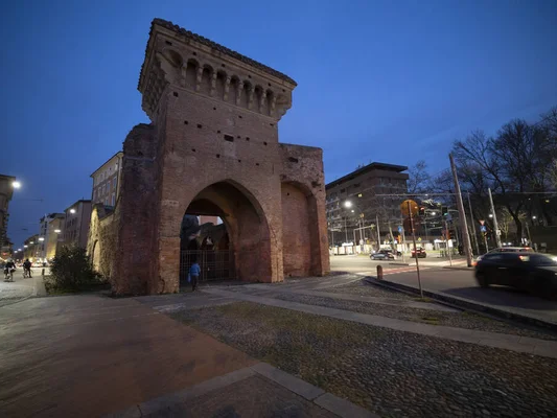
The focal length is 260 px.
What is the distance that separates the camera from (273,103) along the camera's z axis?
1797 cm

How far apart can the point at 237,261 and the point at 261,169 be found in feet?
22.6

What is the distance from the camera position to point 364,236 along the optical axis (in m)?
62.0

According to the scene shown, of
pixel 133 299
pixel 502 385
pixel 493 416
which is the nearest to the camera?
pixel 493 416

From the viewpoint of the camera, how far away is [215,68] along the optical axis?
49.7ft

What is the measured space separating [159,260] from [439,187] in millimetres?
36079

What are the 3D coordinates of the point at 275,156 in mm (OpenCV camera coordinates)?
(-255, -3625, 17576)

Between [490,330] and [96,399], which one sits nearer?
[96,399]

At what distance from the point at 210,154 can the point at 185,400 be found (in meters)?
13.6

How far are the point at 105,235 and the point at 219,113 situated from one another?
1333 centimetres

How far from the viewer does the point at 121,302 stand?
10.0m

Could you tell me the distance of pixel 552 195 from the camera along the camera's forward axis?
3091 cm

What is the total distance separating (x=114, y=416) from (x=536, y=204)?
4691 cm

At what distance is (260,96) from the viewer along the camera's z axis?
17383 mm

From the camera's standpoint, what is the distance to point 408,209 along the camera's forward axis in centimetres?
903

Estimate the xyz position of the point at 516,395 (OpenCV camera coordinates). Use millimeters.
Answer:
(2424, 1901, 2706)

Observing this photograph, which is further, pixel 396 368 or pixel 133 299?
pixel 133 299

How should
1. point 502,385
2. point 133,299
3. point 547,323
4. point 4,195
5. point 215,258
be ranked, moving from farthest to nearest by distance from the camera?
point 4,195 → point 215,258 → point 133,299 → point 547,323 → point 502,385

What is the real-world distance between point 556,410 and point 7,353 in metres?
7.34

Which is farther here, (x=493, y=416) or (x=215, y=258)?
(x=215, y=258)

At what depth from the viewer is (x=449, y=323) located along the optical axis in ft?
18.1

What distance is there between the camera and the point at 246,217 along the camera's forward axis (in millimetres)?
18121

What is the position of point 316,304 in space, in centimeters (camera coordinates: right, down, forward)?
(112, 290, 786)
